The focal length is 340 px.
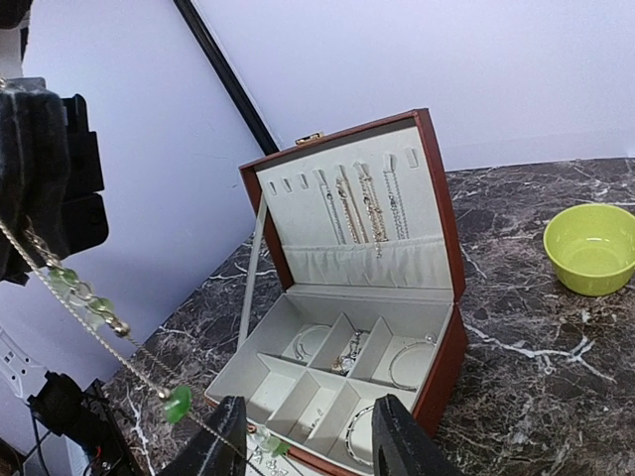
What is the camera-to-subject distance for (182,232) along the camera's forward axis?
0.766 meters

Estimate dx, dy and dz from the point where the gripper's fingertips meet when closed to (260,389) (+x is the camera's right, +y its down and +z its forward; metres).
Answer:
(-0.059, 0.134, 0.296)

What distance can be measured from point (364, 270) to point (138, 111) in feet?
2.120

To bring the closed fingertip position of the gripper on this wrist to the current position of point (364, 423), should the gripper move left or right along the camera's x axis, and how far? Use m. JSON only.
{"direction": "right", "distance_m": 0.052}

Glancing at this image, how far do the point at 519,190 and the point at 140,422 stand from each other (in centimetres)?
68.8

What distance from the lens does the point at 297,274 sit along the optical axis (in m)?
0.433

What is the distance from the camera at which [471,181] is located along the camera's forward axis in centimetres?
54.3

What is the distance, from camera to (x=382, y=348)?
1.131 feet

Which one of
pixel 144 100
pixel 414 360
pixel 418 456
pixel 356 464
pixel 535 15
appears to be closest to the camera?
pixel 418 456

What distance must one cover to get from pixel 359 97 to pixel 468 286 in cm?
46.6

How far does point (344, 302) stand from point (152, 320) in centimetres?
53.4

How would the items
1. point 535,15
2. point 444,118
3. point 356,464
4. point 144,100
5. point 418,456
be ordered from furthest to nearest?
point 144,100
point 444,118
point 535,15
point 356,464
point 418,456

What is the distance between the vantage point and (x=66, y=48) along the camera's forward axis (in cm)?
54.5

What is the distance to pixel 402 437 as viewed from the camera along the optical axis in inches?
2.72

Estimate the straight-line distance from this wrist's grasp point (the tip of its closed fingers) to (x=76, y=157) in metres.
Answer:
0.129

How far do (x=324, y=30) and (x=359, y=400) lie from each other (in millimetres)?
647

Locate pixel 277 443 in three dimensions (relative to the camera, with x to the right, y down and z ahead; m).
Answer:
(-0.027, 0.179, 0.260)

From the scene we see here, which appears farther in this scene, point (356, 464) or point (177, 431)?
point (177, 431)

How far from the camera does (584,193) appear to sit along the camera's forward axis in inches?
14.41

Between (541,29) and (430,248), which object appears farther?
(541,29)

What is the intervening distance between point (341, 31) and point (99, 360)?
860 mm

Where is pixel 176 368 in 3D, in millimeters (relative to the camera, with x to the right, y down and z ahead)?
(-221, 217, 513)

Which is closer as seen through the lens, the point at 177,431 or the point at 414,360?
the point at 414,360

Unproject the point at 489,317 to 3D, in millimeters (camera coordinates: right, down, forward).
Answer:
(190, 83, 316)

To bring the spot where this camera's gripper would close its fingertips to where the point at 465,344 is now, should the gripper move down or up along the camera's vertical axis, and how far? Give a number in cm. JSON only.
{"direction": "down", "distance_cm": 5.1}

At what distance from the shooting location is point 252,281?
0.397 metres

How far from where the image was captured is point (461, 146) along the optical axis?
594 mm
